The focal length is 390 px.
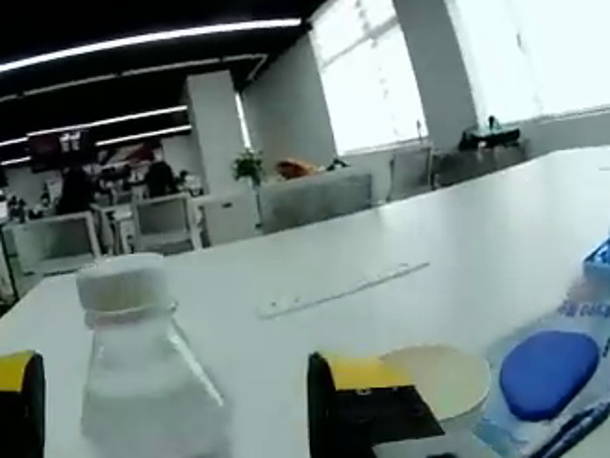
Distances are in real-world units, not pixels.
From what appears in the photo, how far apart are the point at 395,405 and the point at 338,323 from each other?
0.397 m

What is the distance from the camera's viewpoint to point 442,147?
3105mm

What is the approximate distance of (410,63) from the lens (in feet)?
10.414

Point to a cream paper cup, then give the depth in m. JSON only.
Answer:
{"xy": [436, 377], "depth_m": 0.201}

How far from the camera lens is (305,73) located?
4.778 metres

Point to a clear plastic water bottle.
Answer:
(156, 447)

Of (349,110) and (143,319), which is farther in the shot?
(349,110)

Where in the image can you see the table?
(564,216)

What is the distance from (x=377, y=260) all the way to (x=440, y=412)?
0.547 m

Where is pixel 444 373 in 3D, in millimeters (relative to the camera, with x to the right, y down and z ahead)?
(82, 81, 201)

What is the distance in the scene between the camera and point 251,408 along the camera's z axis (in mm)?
323

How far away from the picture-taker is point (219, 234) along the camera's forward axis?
265.7cm

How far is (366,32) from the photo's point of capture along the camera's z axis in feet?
11.881

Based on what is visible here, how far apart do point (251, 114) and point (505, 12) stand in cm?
401.0

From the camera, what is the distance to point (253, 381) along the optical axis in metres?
0.371

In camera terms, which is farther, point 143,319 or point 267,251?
point 267,251

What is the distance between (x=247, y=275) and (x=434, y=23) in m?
2.894

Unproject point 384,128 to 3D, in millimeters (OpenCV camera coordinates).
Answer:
(827, -952, 3791)

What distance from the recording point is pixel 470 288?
1.621 feet

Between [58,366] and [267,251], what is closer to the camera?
[58,366]
